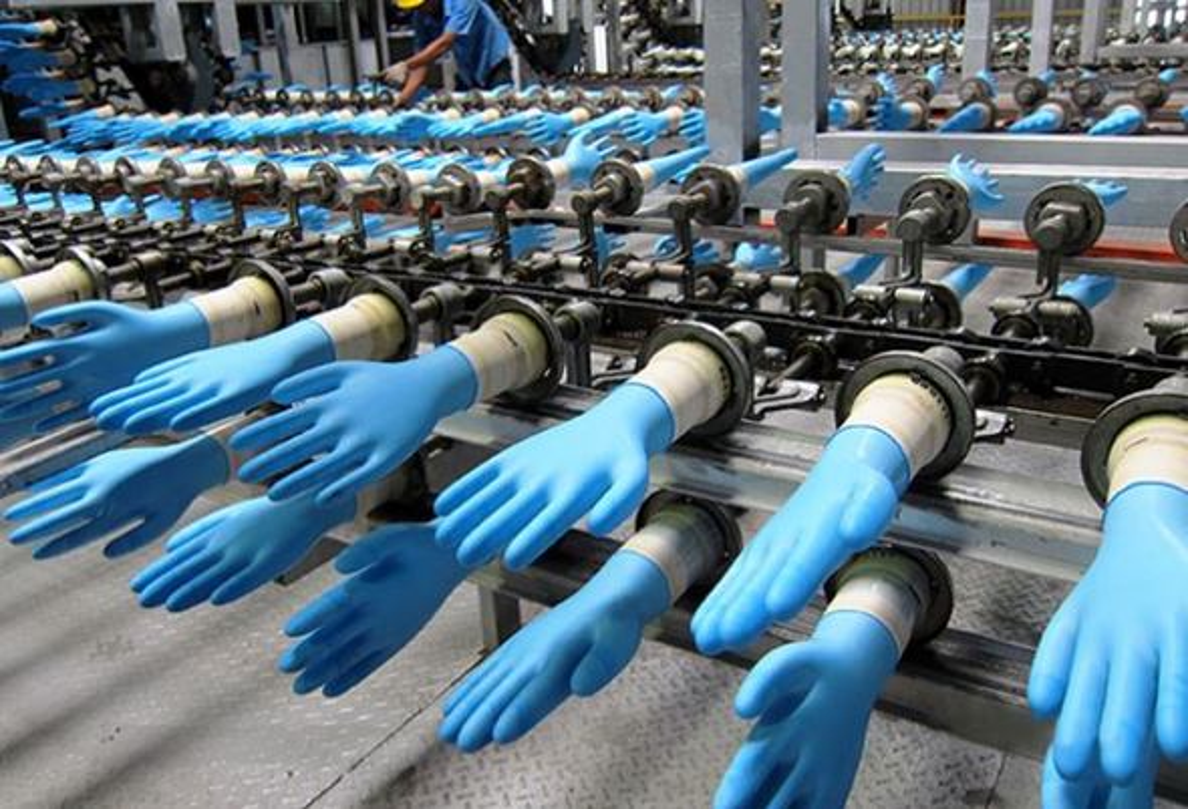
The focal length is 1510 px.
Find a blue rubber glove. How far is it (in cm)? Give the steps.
Pixel: (353, 423)
Edges: (240, 473), (474, 371)
Size in pixels = sqrt((474 - 240)**2 + (473 - 371)**2) = 255 px
Actual size ~ 20.0 cm
Distance = focal length * actual size / size in pixels = 1510 * 20.0 / 255 = 118.4 cm
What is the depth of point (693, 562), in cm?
130.1
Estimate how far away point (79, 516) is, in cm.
126.6
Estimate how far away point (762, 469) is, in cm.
125.2
